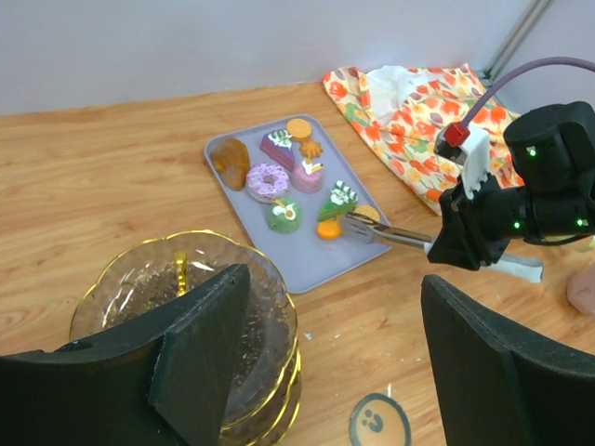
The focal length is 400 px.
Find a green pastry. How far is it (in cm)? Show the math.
Location: (284, 216)
Endpoints: (277, 232), (292, 201)
Size in pixels = √((292 − 277)² + (232 − 201)²) = 34 px
Physical size ≈ 5.3 cm
Distance = focal length × physical size / size in pixels = 400 × 5.3 / 34 = 62.4 cm
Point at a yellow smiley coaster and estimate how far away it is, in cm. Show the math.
Location: (379, 427)
Endpoints: (350, 419), (407, 419)
Size in pixels = 407 − 350 = 57 px
Physical size ≈ 7.8 cm
Distance = focal length × physical size / size in pixels = 400 × 7.8 / 57 = 54.7 cm
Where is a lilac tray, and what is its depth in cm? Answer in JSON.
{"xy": [310, 259], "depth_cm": 61.8}
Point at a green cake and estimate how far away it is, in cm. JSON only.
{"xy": [341, 202], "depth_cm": 64.6}
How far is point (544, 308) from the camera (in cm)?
68.3
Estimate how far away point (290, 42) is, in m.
0.71
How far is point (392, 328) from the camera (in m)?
0.60
